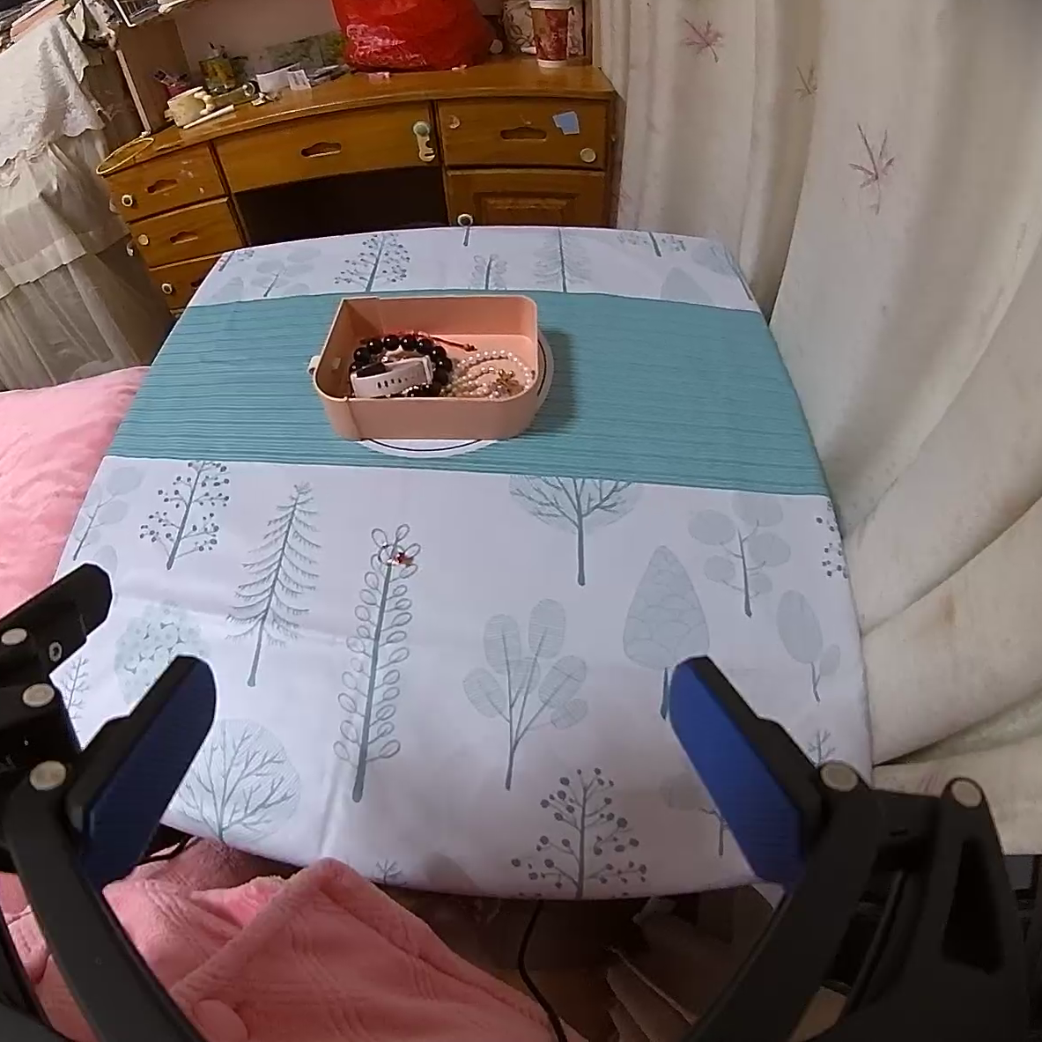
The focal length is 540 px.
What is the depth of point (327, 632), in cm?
35.1
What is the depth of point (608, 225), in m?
1.008
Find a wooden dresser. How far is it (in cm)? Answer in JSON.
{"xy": [515, 141], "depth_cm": 87.7}
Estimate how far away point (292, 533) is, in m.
0.396
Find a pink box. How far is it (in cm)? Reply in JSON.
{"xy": [481, 320], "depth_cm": 46.8}
